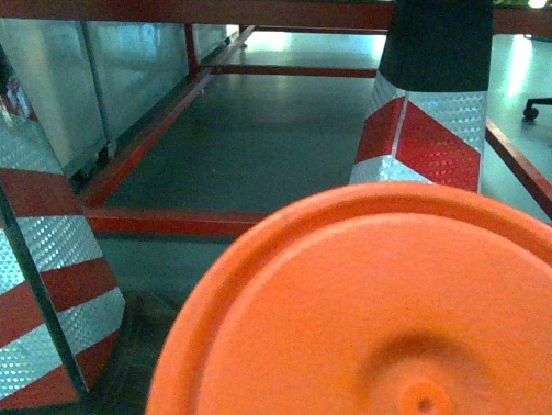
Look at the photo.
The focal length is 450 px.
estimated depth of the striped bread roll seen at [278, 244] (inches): no striped bread roll in this image
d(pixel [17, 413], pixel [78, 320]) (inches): 5.9
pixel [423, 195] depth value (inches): 3.4
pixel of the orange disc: [414, 338]
